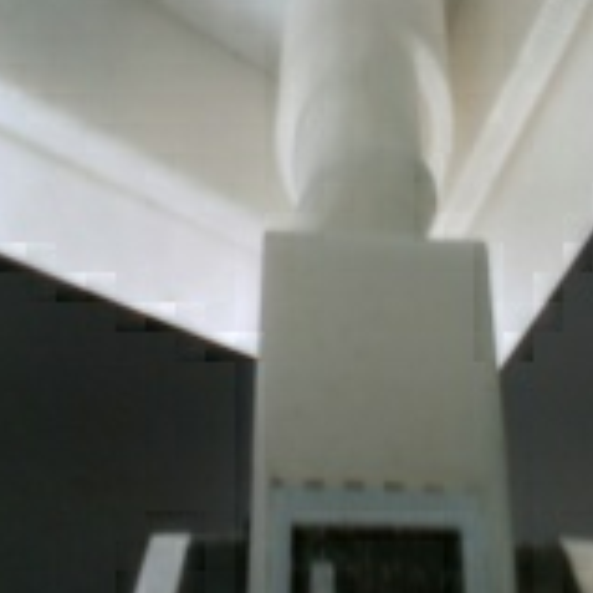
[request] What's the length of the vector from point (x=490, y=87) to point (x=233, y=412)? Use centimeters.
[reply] 12.2
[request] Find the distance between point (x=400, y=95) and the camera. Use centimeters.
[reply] 8.6
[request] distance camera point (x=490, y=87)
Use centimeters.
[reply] 10.6
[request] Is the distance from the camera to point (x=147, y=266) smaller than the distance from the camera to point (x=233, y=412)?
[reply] Yes.
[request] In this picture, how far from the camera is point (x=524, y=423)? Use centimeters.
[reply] 20.1
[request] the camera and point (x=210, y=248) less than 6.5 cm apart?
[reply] No.
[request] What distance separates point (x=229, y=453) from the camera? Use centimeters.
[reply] 21.8
